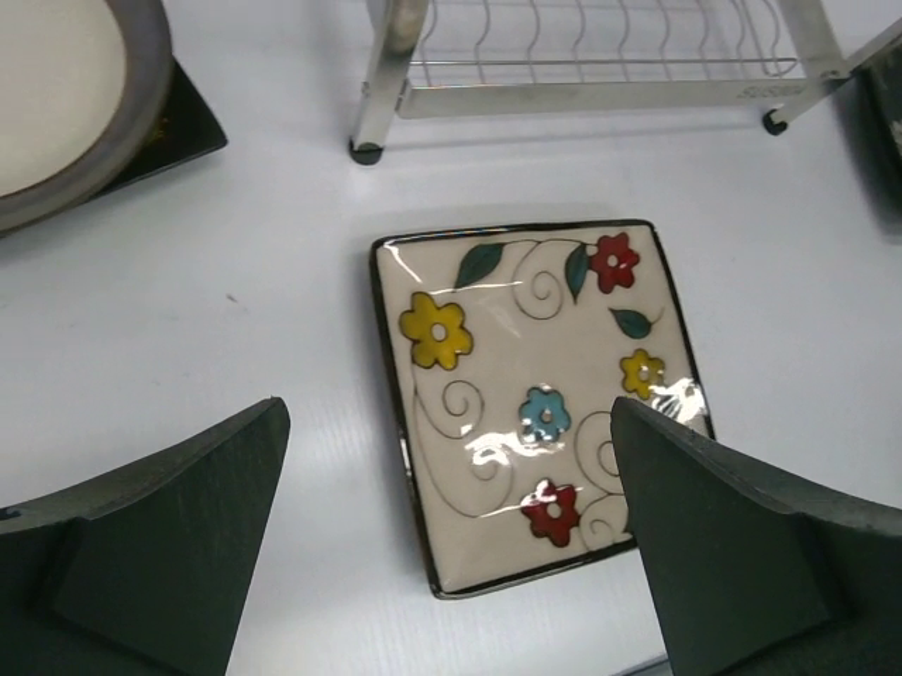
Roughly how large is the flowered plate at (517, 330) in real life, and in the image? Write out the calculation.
Physical size ~ 21.2 cm
Edge pixels: (513, 227), (582, 562)
Size in pixels = sqrt((582 - 513)**2 + (562 - 227)**2) = 342 px
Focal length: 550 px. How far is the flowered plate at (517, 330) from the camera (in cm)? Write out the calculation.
Distance from the camera = focal length * physical size / size in pixels = 550 * 21.2 / 342 = 34.1 cm
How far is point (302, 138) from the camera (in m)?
0.361
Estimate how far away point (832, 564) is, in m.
0.063
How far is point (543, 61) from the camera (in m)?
0.425
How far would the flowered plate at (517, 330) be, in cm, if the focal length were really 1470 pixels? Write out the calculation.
Distance from the camera = focal length * physical size / size in pixels = 1470 * 21.2 / 342 = 91.1 cm
